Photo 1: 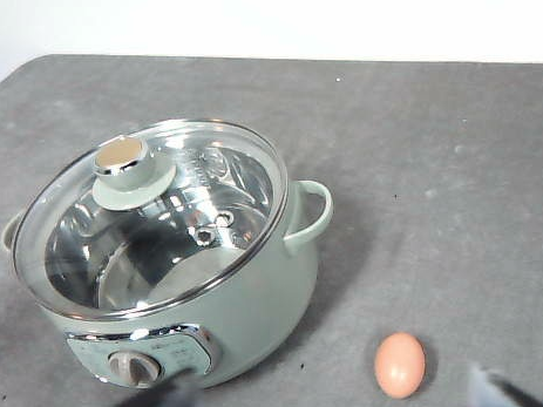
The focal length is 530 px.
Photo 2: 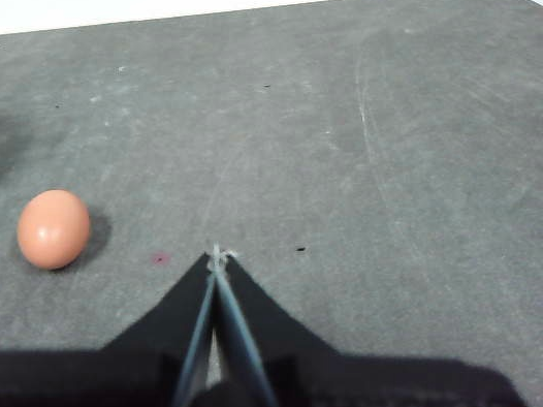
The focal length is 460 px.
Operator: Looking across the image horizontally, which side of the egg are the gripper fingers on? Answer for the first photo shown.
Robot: left
